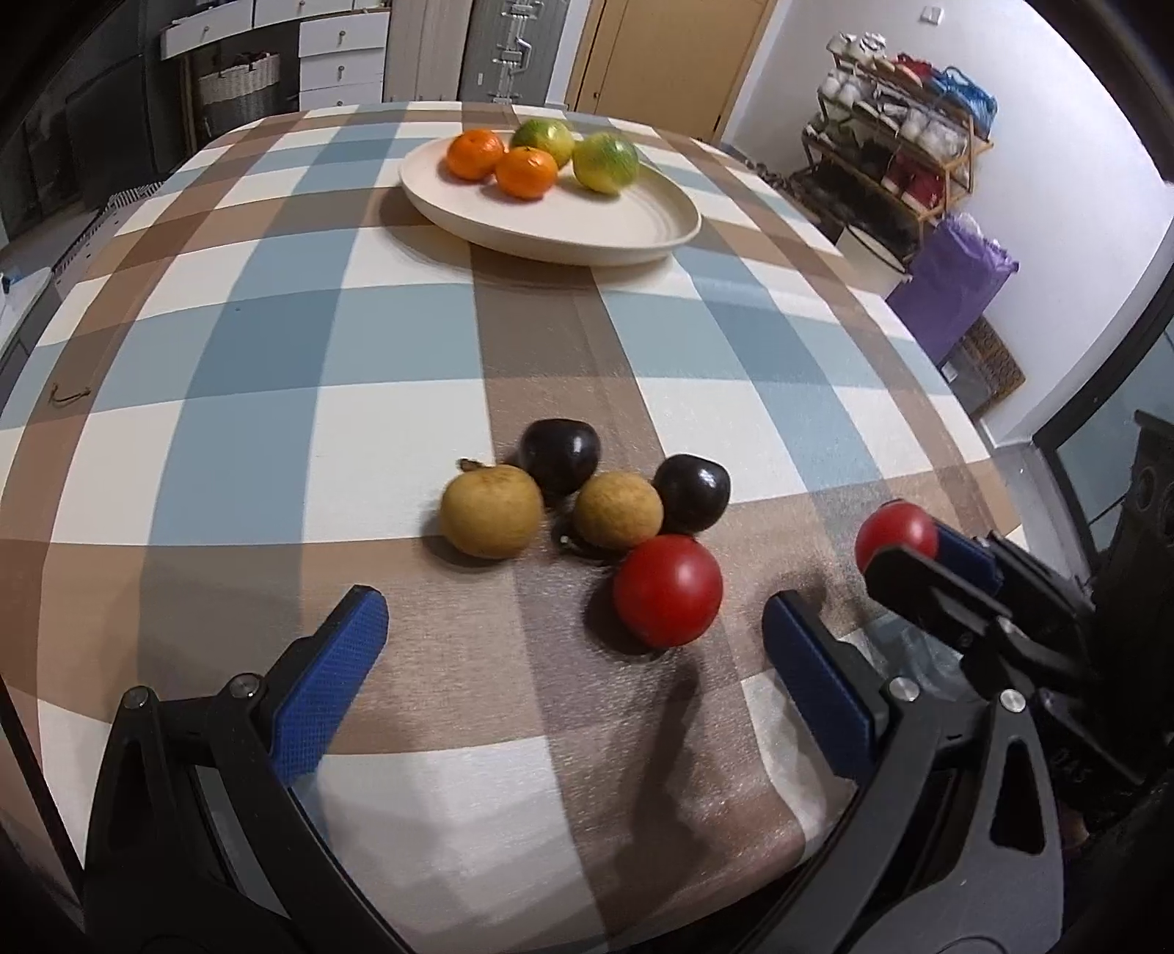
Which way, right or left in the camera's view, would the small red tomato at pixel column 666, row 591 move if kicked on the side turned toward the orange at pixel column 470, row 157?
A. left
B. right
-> B
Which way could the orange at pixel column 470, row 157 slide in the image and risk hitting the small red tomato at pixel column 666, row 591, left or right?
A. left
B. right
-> B
